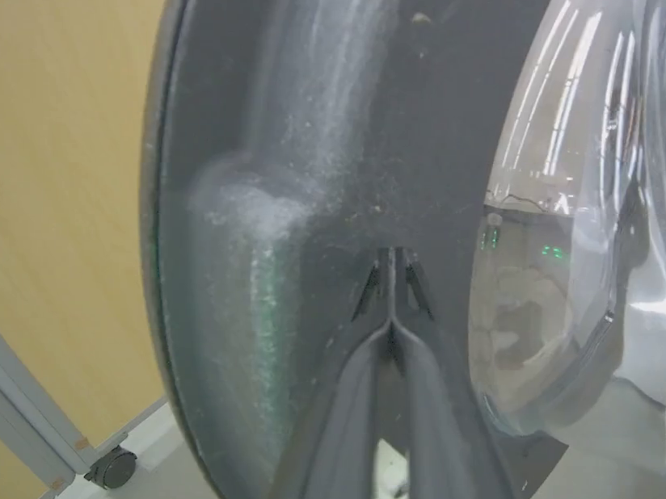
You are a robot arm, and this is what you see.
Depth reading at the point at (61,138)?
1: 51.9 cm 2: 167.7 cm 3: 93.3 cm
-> 1
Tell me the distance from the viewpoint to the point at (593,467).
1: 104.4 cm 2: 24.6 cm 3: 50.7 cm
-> 3
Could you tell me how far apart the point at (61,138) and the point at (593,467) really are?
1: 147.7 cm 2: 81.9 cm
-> 2
